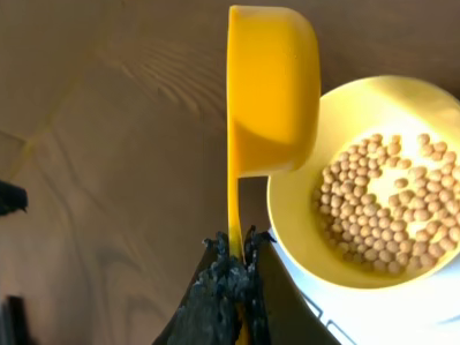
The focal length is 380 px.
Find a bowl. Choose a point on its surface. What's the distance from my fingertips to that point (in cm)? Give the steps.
Where the fingertips would meet: pixel (227, 272), depth ≈ 9.5 cm
Bowl: pixel (389, 104), depth ≈ 22.5 cm
Forward = object depth - fingertip depth = 22.5 - 9.5 = 13.0 cm
Right of the fingertips ≈ 9.7 cm
Down from the fingertips ≈ -5.3 cm
Total distance = √(forward² + right² + down²) = √(13.0² + 9.7² + (-5.3)²) = 17.1 cm
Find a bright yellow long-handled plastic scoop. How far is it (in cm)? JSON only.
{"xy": [273, 79], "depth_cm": 11.0}
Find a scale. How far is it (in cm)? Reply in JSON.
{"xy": [458, 306], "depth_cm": 18.7}
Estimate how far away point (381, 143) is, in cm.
24.5
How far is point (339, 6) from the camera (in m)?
0.386
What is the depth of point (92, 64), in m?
0.824
